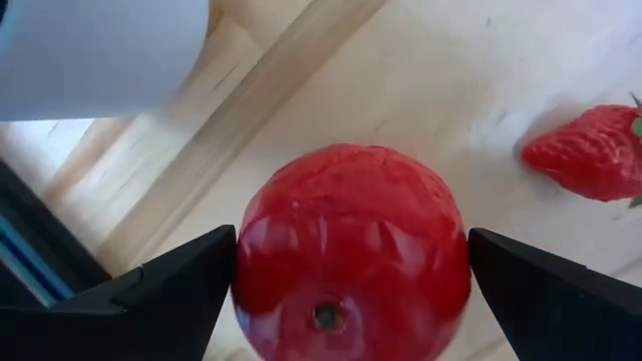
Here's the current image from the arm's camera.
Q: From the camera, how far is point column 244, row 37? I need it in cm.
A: 14.1 cm
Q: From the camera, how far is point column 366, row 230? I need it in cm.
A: 7.9 cm
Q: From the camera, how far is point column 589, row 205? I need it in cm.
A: 12.7 cm
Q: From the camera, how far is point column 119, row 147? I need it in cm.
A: 16.4 cm
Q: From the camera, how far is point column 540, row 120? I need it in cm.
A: 12.4 cm
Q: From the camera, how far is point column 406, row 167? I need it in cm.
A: 9.4 cm
